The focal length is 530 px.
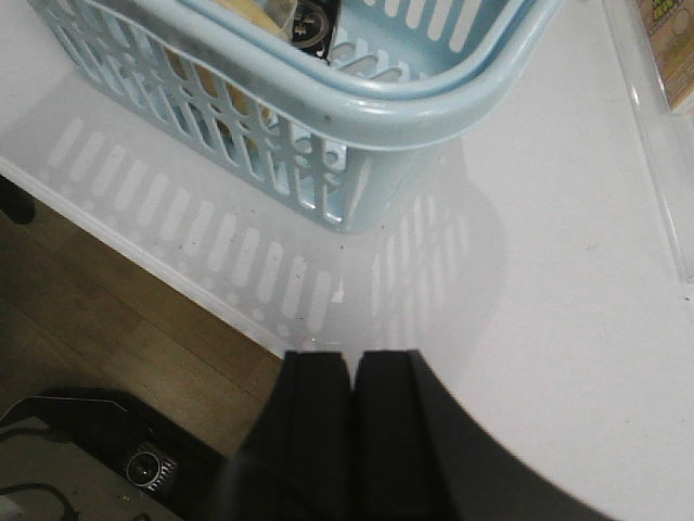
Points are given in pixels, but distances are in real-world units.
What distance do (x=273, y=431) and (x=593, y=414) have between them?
31.3cm

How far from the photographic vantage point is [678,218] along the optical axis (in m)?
0.397

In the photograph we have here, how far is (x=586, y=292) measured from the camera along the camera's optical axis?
0.370m

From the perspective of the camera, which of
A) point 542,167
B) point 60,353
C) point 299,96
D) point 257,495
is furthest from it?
point 60,353

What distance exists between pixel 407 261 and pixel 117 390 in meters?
0.937

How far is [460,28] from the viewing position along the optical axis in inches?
15.26

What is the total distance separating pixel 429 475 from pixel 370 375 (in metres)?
0.031

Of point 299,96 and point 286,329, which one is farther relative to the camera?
point 286,329

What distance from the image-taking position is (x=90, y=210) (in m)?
0.367

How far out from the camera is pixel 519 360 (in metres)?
0.349

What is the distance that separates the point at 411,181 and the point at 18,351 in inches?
41.62

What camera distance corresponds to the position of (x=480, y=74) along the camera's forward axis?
0.644 feet

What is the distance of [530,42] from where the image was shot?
209 millimetres

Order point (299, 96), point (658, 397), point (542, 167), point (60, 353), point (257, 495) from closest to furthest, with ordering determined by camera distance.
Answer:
point (257, 495) → point (299, 96) → point (658, 397) → point (542, 167) → point (60, 353)

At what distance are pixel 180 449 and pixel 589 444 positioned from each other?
92.0 centimetres

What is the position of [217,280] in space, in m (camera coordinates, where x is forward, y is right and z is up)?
(0.355, -0.084, -0.022)

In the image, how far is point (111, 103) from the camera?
398 mm

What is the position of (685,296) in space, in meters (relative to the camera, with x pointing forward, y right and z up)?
(0.374, 0.237, -0.034)

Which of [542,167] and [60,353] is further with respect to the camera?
[60,353]

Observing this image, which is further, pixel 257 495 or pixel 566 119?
pixel 566 119

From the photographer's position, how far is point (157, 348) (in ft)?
3.742

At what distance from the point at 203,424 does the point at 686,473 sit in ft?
3.074

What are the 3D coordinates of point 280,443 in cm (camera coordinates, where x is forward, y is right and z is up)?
(8.4, -1.0, -3.1)
